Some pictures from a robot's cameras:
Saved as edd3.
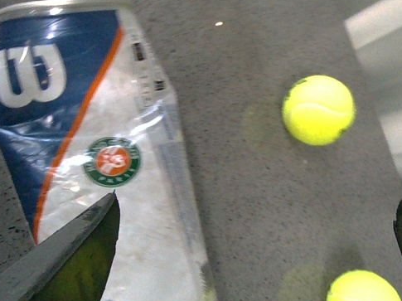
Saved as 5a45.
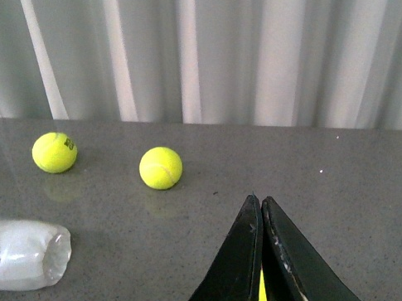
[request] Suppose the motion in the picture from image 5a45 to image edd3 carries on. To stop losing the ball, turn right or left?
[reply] Right.
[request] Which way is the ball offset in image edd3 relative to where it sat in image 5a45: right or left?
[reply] Right.
